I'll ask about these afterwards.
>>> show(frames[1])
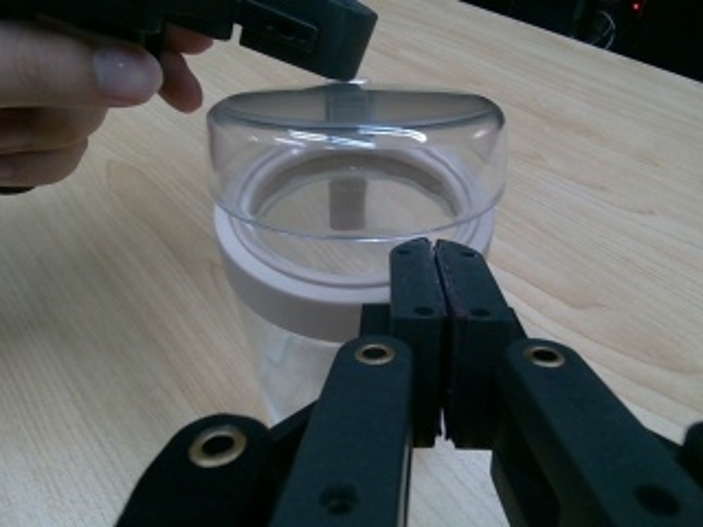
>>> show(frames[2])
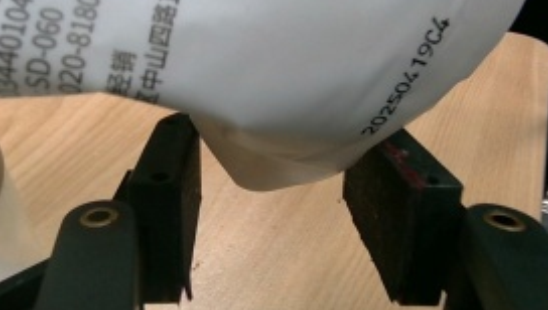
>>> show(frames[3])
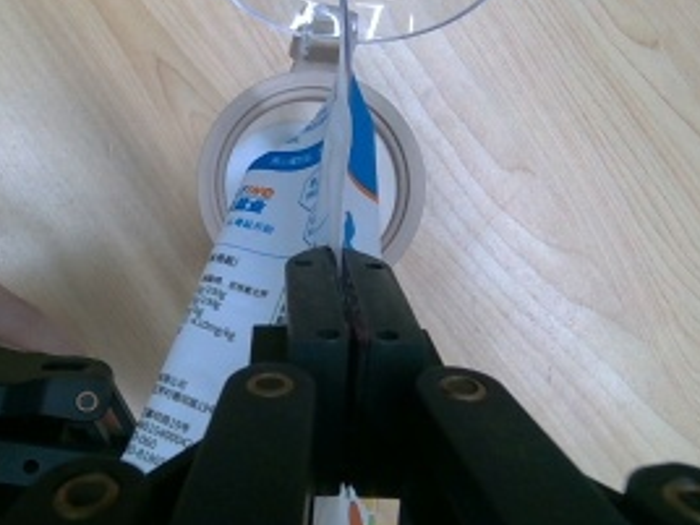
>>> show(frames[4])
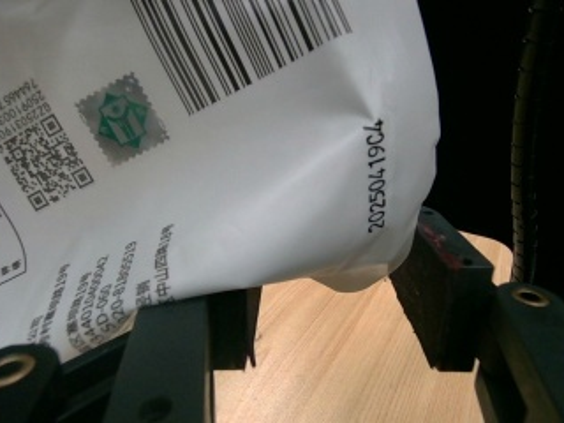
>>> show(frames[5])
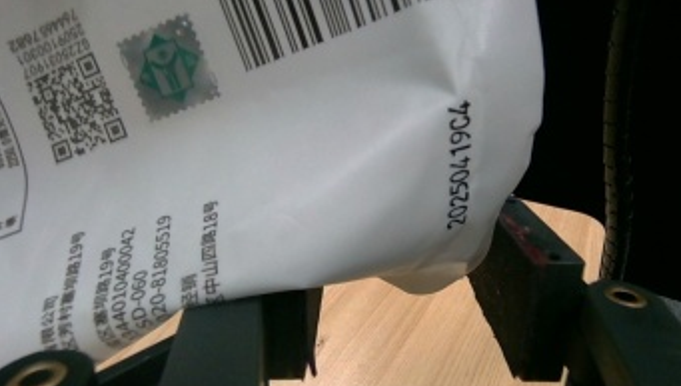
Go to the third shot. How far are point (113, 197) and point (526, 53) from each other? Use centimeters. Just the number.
22.4
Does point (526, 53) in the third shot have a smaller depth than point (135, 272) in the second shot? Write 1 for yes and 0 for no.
0
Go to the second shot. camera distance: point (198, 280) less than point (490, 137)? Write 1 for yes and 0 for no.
1
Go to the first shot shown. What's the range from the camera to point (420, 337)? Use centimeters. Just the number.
7.8
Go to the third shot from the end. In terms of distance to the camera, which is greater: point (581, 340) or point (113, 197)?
point (581, 340)
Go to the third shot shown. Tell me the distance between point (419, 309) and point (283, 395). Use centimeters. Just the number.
23.1
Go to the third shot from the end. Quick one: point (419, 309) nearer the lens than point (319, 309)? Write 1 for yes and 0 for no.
0
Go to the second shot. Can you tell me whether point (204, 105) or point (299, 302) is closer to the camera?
point (204, 105)
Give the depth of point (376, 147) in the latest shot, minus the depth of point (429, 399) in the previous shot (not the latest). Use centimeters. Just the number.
-15.8
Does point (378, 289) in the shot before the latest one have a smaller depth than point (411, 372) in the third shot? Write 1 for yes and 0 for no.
0
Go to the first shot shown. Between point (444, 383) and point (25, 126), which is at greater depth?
point (25, 126)
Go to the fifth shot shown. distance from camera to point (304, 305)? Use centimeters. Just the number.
7.0
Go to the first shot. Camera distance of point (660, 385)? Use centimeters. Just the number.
19.4
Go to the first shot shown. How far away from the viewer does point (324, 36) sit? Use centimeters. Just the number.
15.0
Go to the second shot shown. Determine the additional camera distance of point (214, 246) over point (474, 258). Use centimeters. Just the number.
11.1
